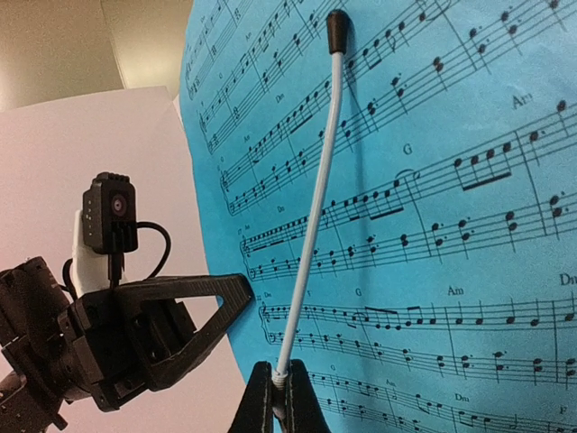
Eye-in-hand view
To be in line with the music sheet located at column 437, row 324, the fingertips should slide 0.043 m right.
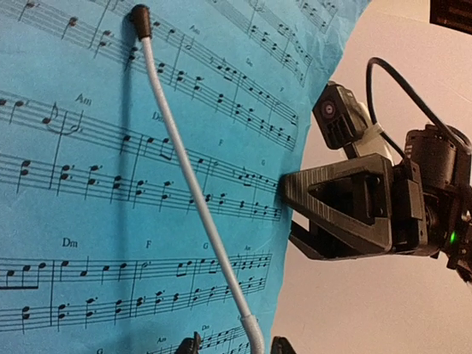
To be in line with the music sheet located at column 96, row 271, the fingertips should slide 0.042 m left.
